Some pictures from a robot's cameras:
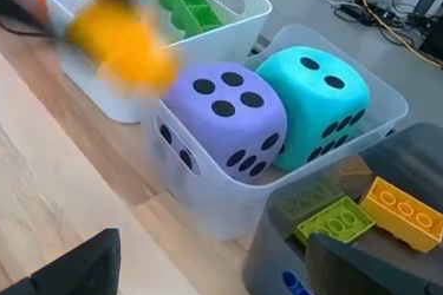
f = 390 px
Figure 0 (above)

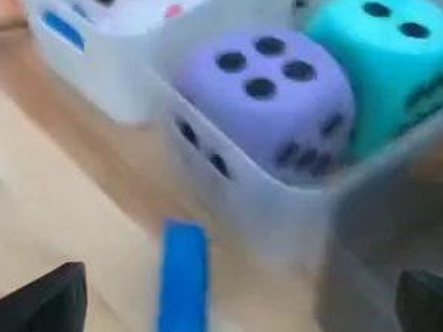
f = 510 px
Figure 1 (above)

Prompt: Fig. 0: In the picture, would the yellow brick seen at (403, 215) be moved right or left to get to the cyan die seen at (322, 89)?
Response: left

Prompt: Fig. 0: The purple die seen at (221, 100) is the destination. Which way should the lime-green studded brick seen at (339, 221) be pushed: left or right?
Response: left

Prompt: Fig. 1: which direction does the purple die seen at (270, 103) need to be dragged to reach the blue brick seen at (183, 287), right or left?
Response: left

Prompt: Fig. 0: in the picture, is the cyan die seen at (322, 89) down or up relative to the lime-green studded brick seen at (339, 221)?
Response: up

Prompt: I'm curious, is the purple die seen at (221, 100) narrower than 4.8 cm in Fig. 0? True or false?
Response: false

